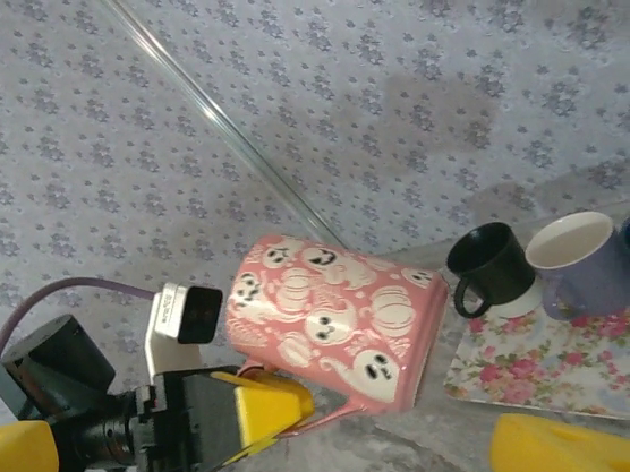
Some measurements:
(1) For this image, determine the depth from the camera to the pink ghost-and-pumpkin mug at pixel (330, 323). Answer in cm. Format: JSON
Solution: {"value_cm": 23.7}
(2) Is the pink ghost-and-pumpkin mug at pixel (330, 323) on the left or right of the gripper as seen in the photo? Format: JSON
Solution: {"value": "right"}
